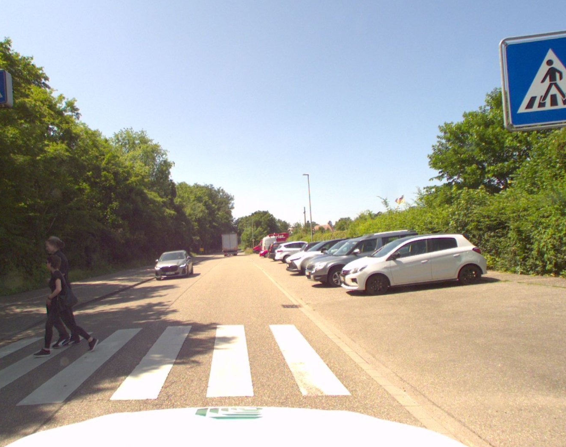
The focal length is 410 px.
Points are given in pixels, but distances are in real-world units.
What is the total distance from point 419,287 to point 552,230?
335 centimetres

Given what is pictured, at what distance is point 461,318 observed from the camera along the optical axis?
773 centimetres

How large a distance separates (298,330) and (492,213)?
9700 mm

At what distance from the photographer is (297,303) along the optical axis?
37.5ft

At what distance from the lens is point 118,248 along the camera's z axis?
117ft

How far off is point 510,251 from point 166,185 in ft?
180

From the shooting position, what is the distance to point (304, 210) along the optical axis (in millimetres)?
80393

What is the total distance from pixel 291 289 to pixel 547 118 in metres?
11.2

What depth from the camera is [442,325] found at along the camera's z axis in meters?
7.30

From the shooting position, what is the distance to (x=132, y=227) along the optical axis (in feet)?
126

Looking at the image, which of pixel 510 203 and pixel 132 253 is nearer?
pixel 510 203

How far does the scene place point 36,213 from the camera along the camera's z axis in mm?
23069

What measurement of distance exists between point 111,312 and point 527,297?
31.7 feet

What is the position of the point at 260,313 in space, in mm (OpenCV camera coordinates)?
(-576, 2078, 9556)

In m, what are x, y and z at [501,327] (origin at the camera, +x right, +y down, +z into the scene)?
(3.25, 1.60, 6.79)

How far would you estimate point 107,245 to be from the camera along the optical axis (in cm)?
3393

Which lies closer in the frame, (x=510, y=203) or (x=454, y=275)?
(x=454, y=275)

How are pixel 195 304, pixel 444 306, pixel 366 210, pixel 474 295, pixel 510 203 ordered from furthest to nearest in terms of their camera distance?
1. pixel 366 210
2. pixel 510 203
3. pixel 195 304
4. pixel 474 295
5. pixel 444 306

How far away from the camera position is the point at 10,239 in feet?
71.5

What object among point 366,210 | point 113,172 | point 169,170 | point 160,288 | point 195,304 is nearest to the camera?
point 195,304

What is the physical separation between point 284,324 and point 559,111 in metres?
5.53

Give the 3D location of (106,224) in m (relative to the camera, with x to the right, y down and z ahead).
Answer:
(-15.17, 0.05, 33.53)

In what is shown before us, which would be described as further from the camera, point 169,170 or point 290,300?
point 169,170
